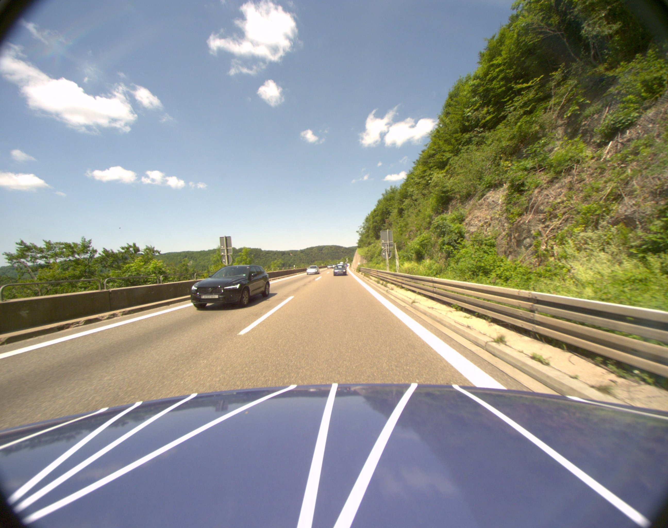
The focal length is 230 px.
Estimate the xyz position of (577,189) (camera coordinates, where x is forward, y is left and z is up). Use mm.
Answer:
(7950, -8205, 2621)

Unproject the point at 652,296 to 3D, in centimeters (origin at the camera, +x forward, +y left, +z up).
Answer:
(387, -524, -49)

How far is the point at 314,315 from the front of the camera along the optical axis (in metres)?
7.60

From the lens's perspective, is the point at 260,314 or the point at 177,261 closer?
the point at 260,314

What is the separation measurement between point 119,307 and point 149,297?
135 centimetres

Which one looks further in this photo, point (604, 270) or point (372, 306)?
point (372, 306)

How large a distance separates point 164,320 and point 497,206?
14.9 meters

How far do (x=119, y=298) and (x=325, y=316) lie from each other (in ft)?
24.3

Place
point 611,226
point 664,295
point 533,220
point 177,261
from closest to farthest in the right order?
point 664,295, point 611,226, point 533,220, point 177,261

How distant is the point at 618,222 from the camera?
573 cm

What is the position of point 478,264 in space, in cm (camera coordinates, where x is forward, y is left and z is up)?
(960, -586, 9)

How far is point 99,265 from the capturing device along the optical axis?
1440 cm

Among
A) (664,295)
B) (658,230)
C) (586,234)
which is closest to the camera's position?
(664,295)

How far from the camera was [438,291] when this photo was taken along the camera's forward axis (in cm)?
720

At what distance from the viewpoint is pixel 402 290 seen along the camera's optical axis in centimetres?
1189

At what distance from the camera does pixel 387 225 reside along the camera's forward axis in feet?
163

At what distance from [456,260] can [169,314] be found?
492 inches

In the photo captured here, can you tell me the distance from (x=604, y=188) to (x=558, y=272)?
2.88 metres

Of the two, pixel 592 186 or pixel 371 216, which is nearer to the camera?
pixel 592 186

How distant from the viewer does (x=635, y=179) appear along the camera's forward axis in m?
5.90

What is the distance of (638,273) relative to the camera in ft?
15.4

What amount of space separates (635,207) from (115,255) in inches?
906

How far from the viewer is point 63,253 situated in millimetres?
14551
